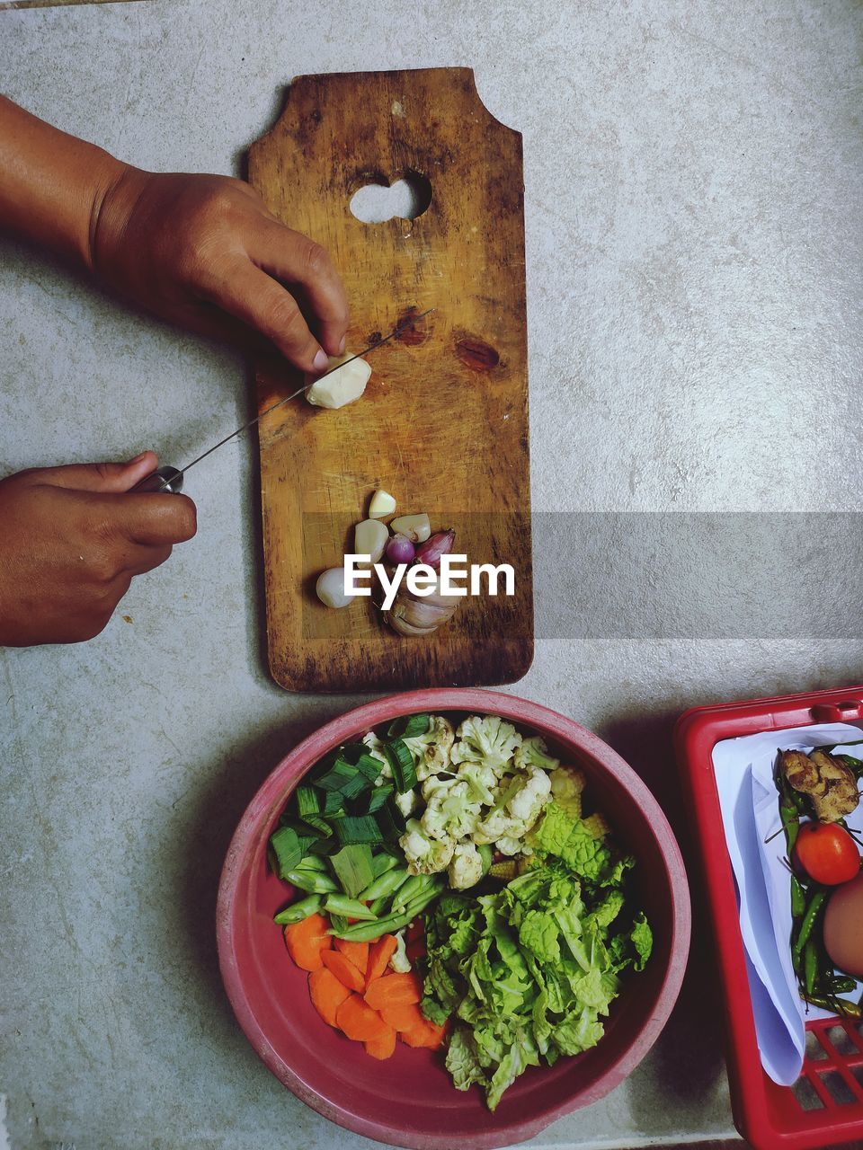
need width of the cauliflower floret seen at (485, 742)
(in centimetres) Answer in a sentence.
The true width of the cauliflower floret seen at (485, 742) is 2.6cm.

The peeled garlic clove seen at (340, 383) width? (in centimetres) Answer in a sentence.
The width across the peeled garlic clove seen at (340, 383) works out to 2.6cm.

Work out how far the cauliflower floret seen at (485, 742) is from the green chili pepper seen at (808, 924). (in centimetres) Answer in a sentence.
distance from the cauliflower floret seen at (485, 742) to the green chili pepper seen at (808, 924) is roughly 19.6cm

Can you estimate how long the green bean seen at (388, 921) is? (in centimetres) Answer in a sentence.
The actual length of the green bean seen at (388, 921) is close to 5.6cm.

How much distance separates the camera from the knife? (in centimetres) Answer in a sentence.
Looking through the camera, the knife is about 54.4cm away.

